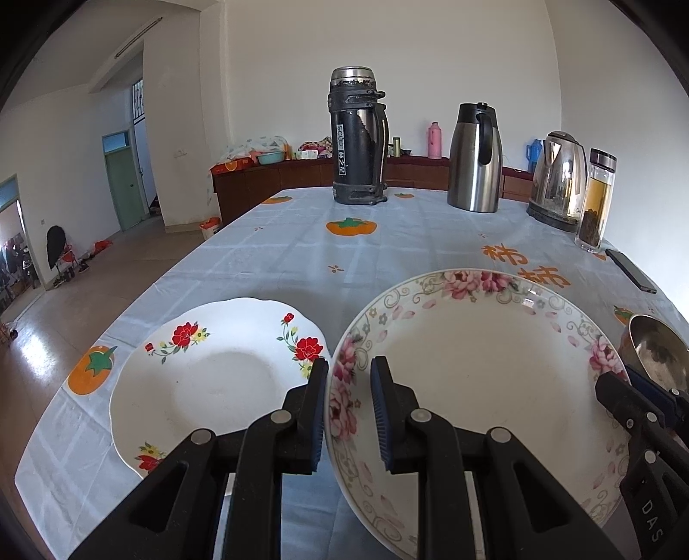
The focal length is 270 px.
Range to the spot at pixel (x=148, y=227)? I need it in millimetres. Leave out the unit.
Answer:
3867
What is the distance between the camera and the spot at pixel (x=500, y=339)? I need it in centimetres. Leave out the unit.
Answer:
14.9
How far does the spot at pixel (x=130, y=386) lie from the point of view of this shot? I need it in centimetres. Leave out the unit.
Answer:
14.9
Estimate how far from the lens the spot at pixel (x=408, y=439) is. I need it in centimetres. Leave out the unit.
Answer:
6.9
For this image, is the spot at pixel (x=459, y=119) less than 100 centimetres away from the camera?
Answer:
Yes.
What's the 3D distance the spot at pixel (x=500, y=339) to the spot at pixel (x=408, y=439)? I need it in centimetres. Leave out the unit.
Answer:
11.5
